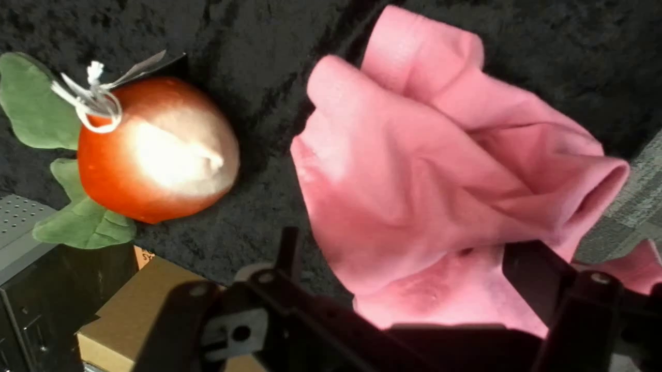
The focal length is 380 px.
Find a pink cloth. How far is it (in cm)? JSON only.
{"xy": [440, 155], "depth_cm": 15.0}
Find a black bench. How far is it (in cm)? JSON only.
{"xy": [258, 41], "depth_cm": 20.3}
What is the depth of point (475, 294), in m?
0.156
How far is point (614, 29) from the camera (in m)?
0.158
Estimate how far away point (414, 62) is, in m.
0.163
